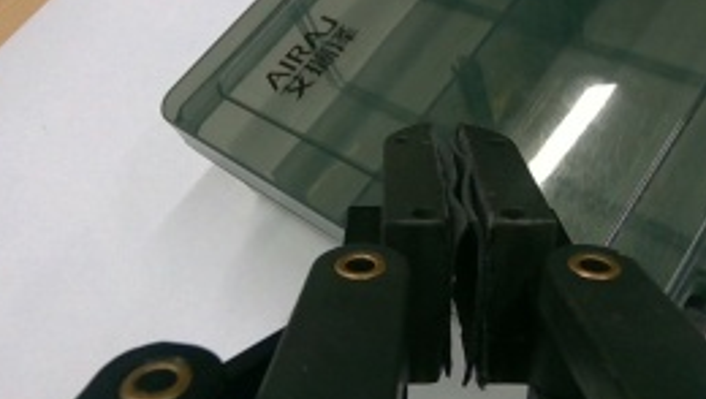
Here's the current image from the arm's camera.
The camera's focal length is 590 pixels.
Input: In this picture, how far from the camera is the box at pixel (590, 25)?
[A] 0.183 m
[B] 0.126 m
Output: A
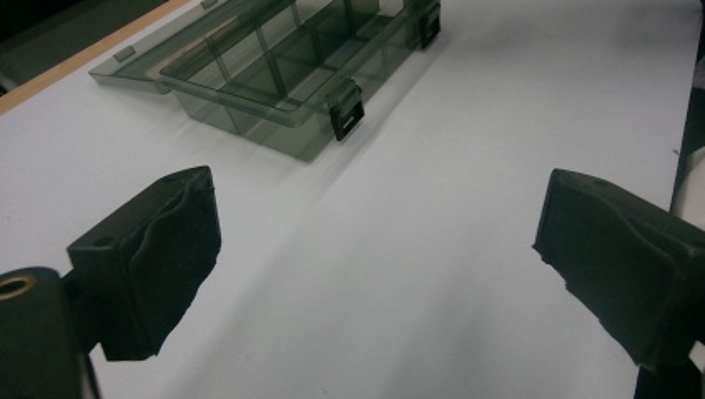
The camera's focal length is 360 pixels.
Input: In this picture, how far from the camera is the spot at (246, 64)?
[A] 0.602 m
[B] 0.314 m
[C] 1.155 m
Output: B
